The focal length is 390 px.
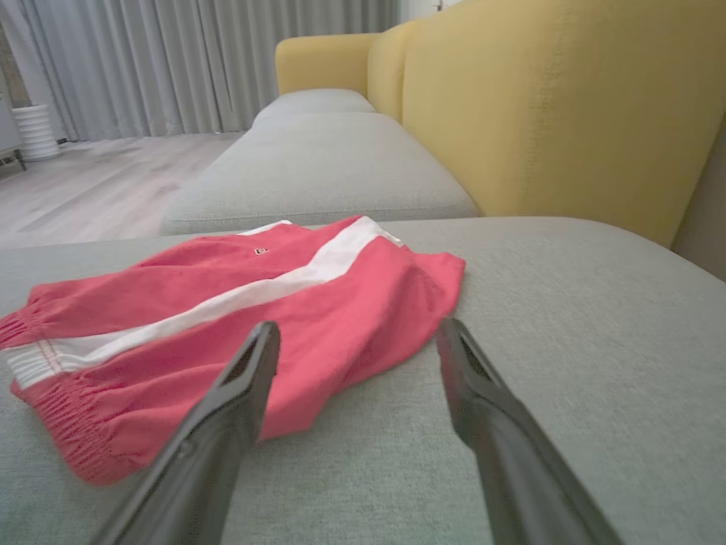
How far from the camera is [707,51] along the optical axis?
530mm

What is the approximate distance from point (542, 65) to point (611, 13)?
3.73 inches

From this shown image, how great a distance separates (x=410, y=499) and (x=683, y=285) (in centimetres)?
34.1

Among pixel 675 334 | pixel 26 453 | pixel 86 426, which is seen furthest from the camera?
pixel 675 334

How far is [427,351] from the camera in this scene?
0.263m

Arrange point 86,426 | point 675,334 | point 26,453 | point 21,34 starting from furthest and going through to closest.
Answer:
point 21,34, point 675,334, point 26,453, point 86,426

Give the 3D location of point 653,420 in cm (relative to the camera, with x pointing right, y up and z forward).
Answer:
(17.1, -8.7, 22.4)

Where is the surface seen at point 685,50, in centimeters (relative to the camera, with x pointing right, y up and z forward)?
(42.7, 29.4, 52.7)

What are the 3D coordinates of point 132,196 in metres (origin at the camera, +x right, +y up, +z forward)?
(-1.134, 0.374, 1.900)

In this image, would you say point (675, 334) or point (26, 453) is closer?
point (26, 453)

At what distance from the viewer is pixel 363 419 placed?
0.222 m

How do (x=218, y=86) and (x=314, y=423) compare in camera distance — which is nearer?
(x=314, y=423)

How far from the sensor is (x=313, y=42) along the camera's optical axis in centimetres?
261.0

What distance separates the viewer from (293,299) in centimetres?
27.0

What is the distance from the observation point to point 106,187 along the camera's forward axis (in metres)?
2.066

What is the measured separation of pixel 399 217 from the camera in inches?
26.26

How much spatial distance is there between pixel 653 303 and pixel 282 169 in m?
0.625

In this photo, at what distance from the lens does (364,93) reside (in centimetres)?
266.5

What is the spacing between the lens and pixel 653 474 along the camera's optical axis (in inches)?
7.69

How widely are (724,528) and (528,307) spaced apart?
0.575 feet

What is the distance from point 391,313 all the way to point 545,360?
0.358 ft

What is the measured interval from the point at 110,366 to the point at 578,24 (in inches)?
25.39

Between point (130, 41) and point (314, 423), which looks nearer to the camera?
point (314, 423)
